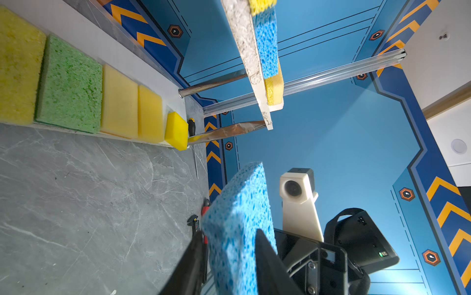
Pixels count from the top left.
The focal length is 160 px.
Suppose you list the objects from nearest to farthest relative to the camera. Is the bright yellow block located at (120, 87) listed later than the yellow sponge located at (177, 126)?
No

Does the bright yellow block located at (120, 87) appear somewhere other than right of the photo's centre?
Yes

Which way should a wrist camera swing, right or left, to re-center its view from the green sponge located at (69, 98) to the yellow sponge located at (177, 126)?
Right

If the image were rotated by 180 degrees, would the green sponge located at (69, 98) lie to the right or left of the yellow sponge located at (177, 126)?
Right

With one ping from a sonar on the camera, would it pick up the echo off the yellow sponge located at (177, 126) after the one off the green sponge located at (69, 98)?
Yes

